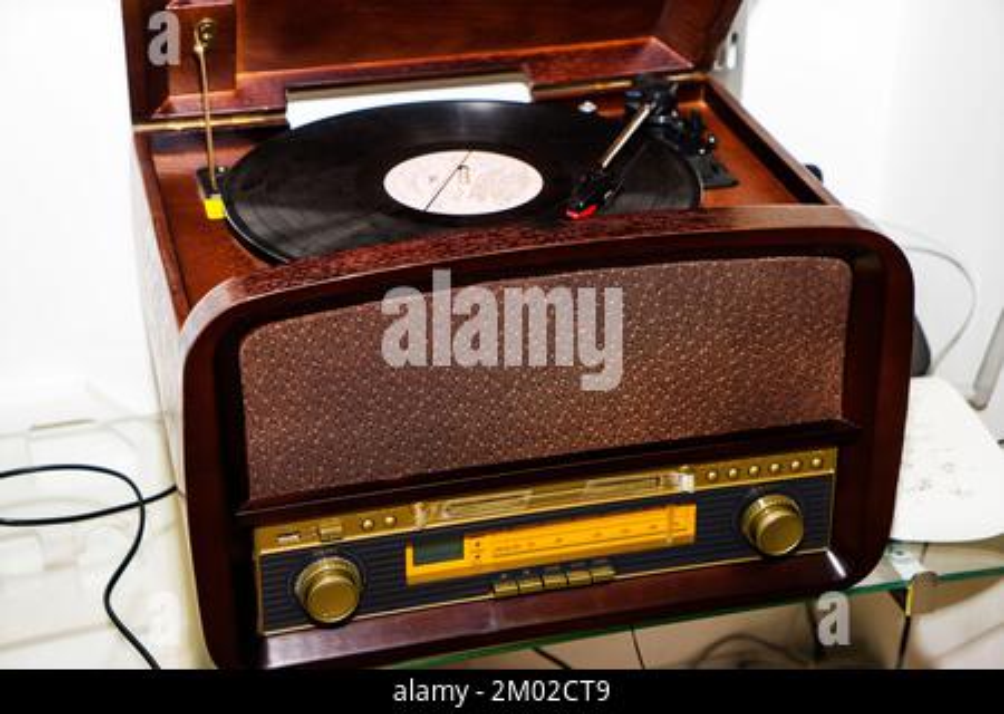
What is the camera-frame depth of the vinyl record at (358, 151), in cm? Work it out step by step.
Edge pixels: (225, 211), (682, 154)
Real span across the line of sight ≈ 37.9 cm
Span in the image = √((682 − 225)² + (211 − 154)²) = 461 px
Focal length ≈ 1500 px
Depth = focal length × real span ÷ span in the image = 1500 × 37.9 ÷ 461 = 123.3 cm
